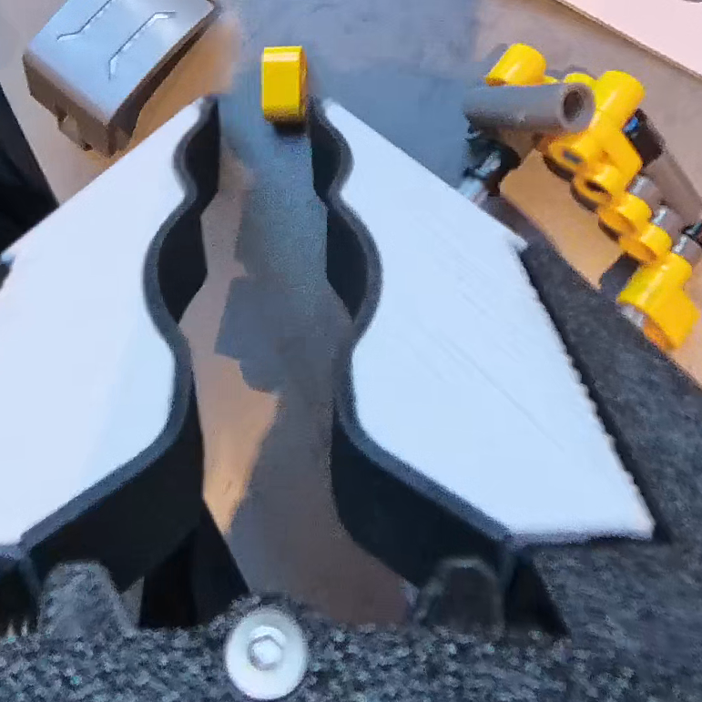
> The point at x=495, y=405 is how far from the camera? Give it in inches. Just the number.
3.2
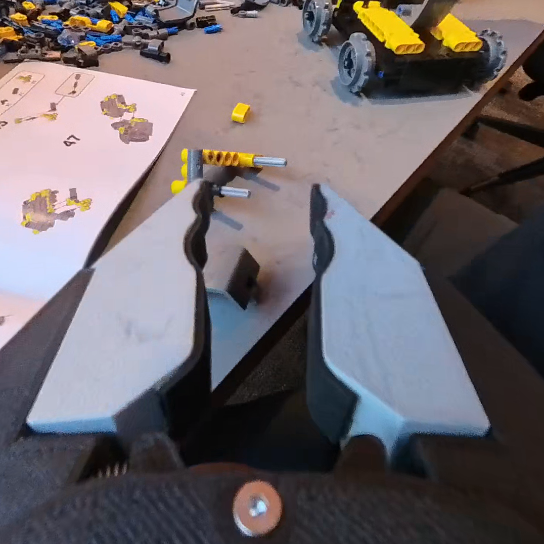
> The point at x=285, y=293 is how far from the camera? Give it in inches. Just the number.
7.5
